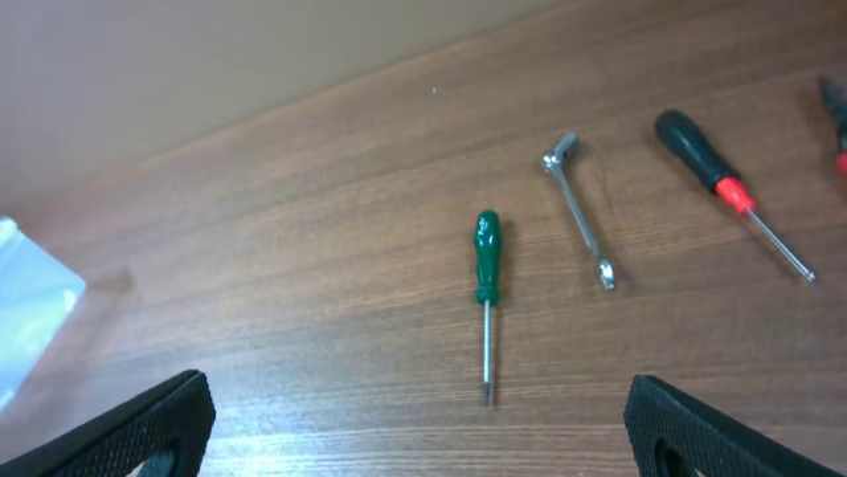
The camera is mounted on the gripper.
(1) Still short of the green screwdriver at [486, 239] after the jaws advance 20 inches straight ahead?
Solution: no
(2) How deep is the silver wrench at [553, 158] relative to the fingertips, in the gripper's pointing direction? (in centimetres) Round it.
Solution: 25 centimetres
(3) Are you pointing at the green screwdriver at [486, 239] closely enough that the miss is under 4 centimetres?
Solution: no
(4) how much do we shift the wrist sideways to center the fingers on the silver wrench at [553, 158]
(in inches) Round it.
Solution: right 4 inches
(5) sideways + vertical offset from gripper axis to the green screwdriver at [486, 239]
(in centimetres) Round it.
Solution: right 4 centimetres, then down 5 centimetres
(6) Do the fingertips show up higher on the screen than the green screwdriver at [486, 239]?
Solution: no
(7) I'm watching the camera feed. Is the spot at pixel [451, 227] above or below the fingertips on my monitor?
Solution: above
